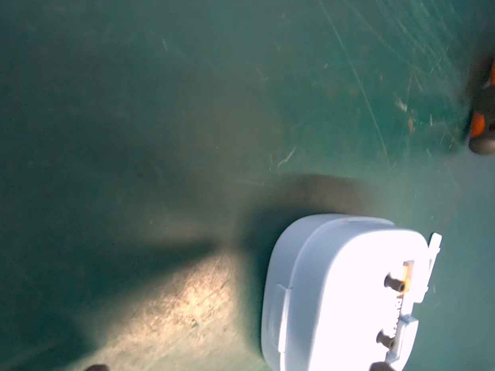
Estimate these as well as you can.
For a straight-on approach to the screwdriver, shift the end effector 7.7 inches to the right and 1.8 inches up.
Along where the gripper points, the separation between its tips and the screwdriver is 6.0 inches.
